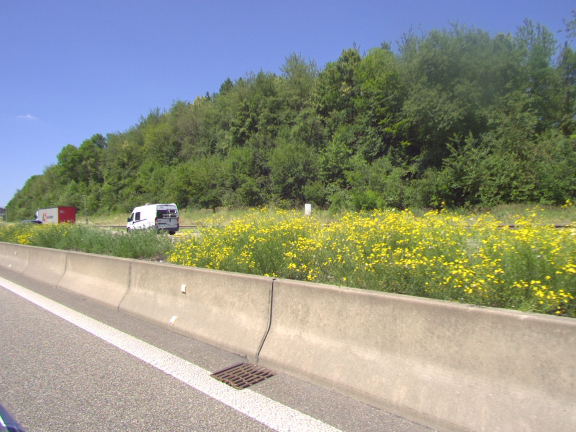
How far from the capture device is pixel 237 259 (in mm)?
5049

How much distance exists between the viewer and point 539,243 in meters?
2.91

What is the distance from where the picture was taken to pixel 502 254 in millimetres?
3032

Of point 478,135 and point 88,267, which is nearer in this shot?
point 88,267

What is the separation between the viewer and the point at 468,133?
97.0 ft

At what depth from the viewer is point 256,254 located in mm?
4873

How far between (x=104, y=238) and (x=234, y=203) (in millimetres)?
39800

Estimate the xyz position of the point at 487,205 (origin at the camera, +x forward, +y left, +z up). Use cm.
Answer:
(2695, -1428, 72)

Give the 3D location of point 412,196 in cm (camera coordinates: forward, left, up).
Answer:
(2977, -978, 146)

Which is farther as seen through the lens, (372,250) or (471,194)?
(471,194)

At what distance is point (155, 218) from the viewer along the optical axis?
96.9 feet

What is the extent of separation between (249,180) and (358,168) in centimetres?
1366

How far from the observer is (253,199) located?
145 feet

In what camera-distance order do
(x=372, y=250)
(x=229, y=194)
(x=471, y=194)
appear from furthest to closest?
(x=229, y=194), (x=471, y=194), (x=372, y=250)

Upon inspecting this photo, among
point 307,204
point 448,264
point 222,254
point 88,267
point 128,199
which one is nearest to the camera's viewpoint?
point 448,264

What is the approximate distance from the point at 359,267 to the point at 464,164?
26.6 m

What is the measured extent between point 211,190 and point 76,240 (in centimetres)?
4156

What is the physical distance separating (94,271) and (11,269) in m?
6.80

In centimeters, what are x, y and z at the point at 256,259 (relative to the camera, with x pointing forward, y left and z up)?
(464, 38, -51)

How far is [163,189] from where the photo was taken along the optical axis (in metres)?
60.3

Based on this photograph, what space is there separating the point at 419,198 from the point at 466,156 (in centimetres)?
488

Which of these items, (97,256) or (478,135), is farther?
(478,135)

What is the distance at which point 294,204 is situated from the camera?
135ft
